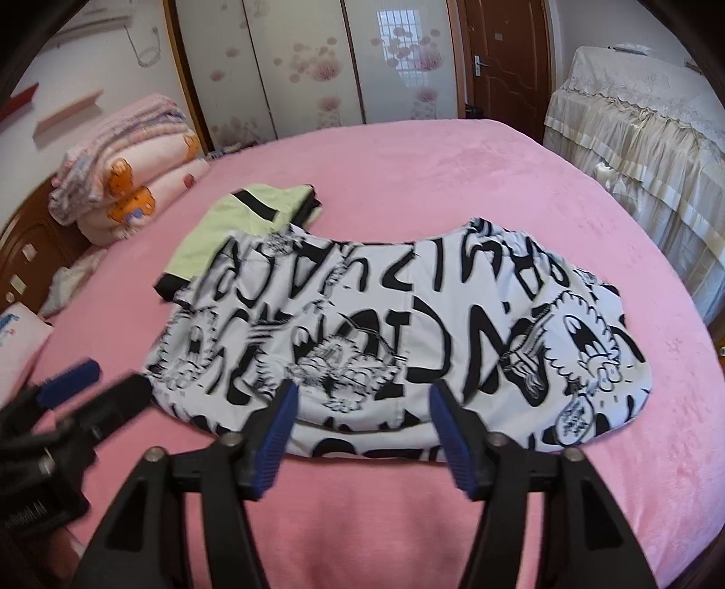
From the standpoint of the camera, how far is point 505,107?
79.91 inches

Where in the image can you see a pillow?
(17, 344)

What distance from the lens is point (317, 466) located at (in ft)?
0.66

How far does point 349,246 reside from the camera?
1.203 ft

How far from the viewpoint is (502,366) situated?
8.89 inches

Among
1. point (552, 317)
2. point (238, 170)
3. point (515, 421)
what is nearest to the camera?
point (515, 421)

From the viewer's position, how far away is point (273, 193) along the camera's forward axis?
0.55m

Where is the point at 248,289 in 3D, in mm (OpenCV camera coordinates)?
(-145, -8, 336)

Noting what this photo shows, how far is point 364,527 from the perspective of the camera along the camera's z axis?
0.16 m

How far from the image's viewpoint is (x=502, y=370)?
223mm

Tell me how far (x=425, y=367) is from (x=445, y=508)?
0.12 meters

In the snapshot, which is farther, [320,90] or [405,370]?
[320,90]

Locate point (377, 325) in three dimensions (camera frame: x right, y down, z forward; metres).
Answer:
(0.014, 0.030, 0.264)

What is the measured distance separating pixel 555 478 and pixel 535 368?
0.628ft

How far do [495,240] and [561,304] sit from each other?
0.12 m

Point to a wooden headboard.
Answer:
[35, 239]

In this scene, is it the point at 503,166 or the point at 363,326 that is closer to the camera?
the point at 363,326

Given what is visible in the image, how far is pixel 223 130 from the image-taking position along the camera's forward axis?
1.87 m

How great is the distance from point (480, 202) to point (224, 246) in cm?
46.5
